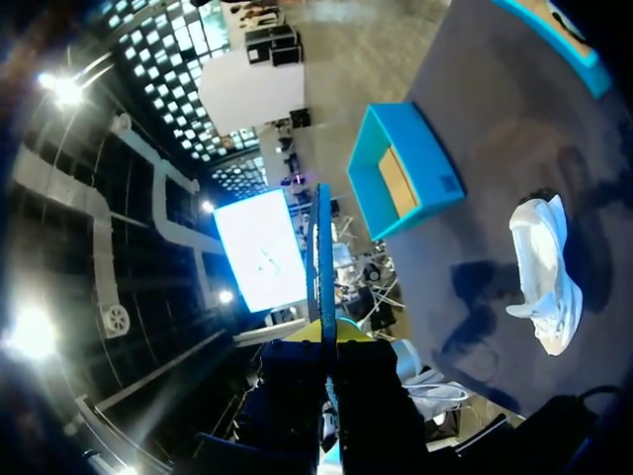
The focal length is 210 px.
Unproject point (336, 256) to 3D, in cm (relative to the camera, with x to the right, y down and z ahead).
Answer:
(8.7, 18.2, 283.1)

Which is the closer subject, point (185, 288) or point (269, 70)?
point (269, 70)

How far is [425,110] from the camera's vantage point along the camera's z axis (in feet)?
1.39

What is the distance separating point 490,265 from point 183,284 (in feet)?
21.06

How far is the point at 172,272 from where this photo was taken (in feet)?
14.74

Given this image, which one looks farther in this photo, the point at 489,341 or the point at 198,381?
the point at 198,381

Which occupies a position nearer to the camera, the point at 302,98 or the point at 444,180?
the point at 444,180

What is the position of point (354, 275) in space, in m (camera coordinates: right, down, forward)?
(0.379, 0.504, 3.222)

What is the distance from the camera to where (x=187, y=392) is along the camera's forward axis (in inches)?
132.41

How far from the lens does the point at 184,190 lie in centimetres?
554.4

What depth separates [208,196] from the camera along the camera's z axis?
21.100 feet

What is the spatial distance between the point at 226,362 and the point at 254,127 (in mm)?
7496

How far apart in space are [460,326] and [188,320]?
6213mm

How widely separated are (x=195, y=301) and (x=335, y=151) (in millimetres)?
5498

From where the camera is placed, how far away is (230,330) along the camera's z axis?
6.02 m

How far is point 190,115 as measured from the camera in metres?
4.28

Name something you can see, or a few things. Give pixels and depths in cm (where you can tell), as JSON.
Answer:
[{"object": "shoe", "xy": [545, 273]}, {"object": "insole", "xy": [323, 247], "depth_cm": 10.3}]

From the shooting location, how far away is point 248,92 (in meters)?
4.02
